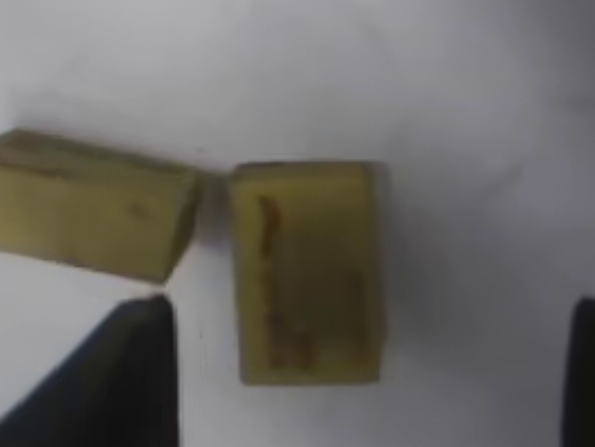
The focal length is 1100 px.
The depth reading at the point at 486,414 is 7 in.
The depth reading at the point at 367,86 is 7 in.
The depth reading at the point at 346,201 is 7 in.
